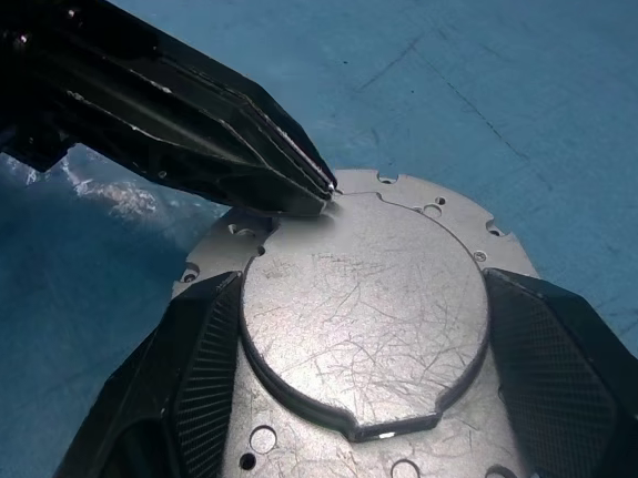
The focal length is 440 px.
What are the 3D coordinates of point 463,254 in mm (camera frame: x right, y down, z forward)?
(34, 4, 105)

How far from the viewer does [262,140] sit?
9.6 cm

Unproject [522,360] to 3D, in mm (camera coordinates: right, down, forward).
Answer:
(39, 24, 84)

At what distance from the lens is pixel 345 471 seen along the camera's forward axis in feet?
0.260

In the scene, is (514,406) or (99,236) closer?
(514,406)

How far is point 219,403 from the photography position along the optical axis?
3.14 inches

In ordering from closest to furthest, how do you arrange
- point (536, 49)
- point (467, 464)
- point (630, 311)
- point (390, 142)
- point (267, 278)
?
point (467, 464), point (267, 278), point (630, 311), point (390, 142), point (536, 49)

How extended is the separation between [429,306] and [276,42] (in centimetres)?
17.5

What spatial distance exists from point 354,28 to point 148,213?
151mm

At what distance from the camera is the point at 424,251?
0.345 feet

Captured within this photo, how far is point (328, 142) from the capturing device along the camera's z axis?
0.594ft

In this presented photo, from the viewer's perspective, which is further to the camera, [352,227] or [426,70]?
[426,70]

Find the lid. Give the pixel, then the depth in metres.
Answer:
(362,313), 0.095 metres

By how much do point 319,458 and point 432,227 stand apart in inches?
2.33

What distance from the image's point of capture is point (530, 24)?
0.244 m

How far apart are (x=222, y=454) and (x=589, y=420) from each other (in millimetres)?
61

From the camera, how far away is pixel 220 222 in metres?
0.115

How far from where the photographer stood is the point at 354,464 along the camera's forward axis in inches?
3.15
